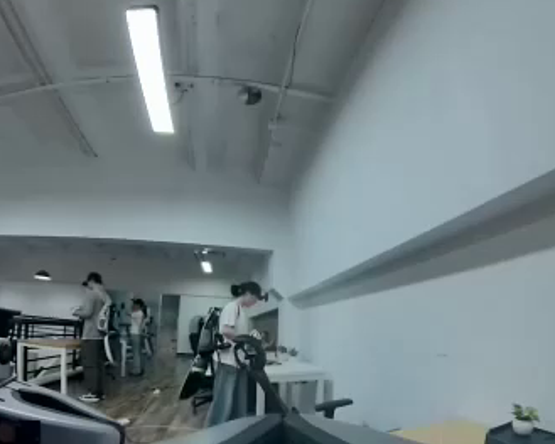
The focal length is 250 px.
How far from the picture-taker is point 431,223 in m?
0.917

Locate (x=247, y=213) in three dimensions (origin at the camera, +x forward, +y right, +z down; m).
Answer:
(3.322, -0.389, -0.113)

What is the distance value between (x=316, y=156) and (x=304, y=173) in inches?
14.52

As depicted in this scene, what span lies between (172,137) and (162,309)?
3093mm

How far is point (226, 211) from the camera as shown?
10.767 ft

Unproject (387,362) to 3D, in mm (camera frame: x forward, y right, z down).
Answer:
(1193, 615, 758)

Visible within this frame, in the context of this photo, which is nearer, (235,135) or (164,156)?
(235,135)

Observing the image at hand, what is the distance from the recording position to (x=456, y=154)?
2.734ft

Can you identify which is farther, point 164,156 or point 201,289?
point 201,289

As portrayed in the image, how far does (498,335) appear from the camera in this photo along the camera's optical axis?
2.104ft

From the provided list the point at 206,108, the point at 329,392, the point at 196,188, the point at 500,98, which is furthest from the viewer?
the point at 196,188

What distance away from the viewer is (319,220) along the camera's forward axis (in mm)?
2192

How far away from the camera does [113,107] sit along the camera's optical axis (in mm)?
2531

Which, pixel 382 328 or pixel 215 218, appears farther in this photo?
pixel 215 218

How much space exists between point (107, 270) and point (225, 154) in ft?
11.280

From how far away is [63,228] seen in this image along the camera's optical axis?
9.060 feet

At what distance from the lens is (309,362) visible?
2311mm

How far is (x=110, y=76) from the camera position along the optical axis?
6.432 feet

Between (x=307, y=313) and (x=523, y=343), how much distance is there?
217.6 cm

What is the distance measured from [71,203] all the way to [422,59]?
3815 millimetres

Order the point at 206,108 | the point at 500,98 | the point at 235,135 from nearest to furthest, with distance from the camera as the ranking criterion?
1. the point at 500,98
2. the point at 206,108
3. the point at 235,135

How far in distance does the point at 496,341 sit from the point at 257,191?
3.124 meters

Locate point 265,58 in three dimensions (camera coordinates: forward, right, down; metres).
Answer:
(2.028, -0.107, -1.351)
